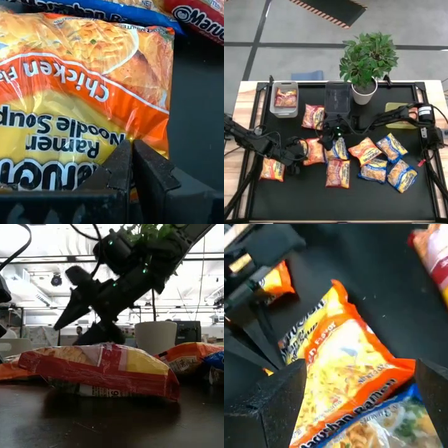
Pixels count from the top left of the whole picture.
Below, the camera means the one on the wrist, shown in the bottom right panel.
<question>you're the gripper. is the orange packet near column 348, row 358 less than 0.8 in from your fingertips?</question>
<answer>No</answer>
